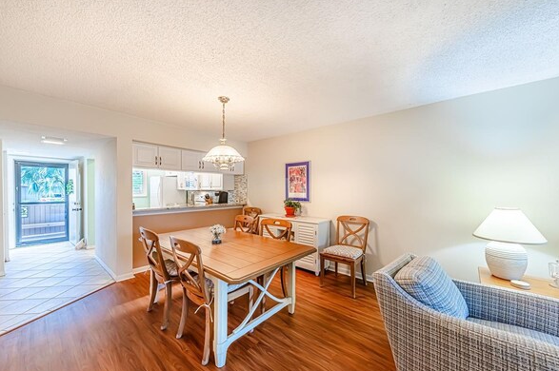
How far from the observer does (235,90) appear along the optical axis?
7.83 ft

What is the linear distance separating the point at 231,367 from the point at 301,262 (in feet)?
6.45

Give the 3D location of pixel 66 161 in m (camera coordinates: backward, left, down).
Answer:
(-5.47, 5.07, -0.57)

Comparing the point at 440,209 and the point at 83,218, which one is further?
the point at 83,218

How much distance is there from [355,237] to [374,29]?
2.55 m

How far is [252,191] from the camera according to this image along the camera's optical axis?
4818mm

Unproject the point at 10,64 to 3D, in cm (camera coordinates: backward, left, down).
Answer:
(-198, 227, -102)

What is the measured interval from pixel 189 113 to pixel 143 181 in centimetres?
283

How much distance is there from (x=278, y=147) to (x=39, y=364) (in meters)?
3.81

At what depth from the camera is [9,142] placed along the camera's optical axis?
3.68 m

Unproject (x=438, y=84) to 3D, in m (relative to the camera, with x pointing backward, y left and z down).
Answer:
(-2.15, -1.61, -1.02)

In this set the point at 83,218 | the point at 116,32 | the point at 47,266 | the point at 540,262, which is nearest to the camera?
the point at 116,32

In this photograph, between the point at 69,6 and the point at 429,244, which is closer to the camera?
the point at 69,6

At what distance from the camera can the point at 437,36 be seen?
1496 mm

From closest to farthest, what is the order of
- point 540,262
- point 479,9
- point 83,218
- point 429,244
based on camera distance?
point 479,9 < point 540,262 < point 429,244 < point 83,218

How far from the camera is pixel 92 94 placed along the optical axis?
2.57 metres

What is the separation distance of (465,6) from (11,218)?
7583 millimetres

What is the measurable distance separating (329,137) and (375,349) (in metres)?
2.85

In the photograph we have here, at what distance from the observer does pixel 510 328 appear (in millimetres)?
1250

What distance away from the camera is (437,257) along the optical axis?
2.56 metres

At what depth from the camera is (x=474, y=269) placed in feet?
7.61

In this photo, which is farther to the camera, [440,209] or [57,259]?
[57,259]

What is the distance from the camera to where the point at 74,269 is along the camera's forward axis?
3571mm
